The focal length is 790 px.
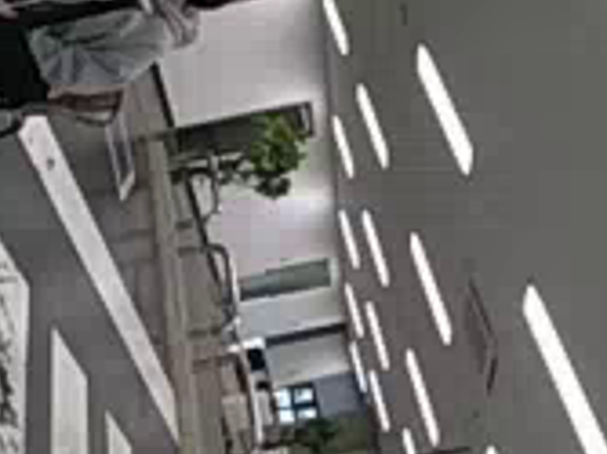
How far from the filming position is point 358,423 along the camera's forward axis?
29.016 ft

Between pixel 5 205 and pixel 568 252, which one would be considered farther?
pixel 568 252

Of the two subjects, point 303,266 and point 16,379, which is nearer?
point 16,379

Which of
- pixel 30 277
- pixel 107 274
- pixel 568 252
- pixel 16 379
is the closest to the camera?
pixel 16 379

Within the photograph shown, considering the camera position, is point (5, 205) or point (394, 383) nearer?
point (5, 205)

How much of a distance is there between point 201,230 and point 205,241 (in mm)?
126

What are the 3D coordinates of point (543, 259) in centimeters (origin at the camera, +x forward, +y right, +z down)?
(468.8, 138.0, 19.5)

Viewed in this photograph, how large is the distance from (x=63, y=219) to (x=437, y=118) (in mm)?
3023

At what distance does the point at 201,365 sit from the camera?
772.9 centimetres

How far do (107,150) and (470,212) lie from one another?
2.949 metres

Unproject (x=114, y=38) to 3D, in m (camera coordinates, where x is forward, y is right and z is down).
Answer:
(2.376, -0.577, -0.572)

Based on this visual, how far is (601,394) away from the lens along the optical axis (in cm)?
424.7

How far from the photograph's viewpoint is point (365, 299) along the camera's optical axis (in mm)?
8718

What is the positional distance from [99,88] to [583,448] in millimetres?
3566

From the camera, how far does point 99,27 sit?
2.372 m

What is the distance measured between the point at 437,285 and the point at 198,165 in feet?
10.080

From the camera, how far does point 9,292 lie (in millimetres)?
3321

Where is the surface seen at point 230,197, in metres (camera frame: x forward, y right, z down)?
(8.669, -0.818, -0.313)

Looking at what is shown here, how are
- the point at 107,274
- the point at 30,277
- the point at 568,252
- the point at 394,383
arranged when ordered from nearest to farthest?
the point at 30,277
the point at 568,252
the point at 107,274
the point at 394,383

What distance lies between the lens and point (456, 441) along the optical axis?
7303mm

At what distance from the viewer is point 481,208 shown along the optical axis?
18.395 feet

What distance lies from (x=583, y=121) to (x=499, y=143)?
116.5 cm

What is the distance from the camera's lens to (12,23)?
2011mm
